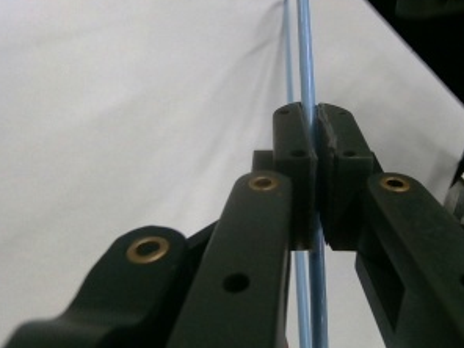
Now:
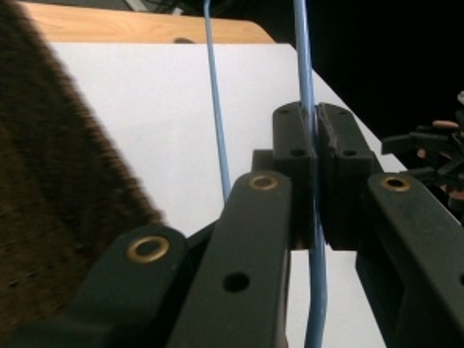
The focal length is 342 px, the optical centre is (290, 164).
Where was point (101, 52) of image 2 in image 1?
out of view
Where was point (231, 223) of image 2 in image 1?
on the gripper
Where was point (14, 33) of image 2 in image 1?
out of view
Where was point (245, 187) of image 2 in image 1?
on the gripper
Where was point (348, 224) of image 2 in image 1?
on the gripper
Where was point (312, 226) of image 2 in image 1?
on the gripper
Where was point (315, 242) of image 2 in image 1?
on the gripper
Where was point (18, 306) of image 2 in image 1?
out of view
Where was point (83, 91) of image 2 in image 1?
out of view
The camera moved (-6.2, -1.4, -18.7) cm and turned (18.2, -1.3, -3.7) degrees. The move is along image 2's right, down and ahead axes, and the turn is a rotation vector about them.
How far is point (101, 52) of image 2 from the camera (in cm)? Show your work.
Same point in image 1: out of view, so can't triangulate
Estimated depth ≈ 40.4 cm
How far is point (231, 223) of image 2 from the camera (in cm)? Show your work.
Same point in image 1: it moves with the camera, so can't triangulate
Estimated depth ≈ 6.6 cm
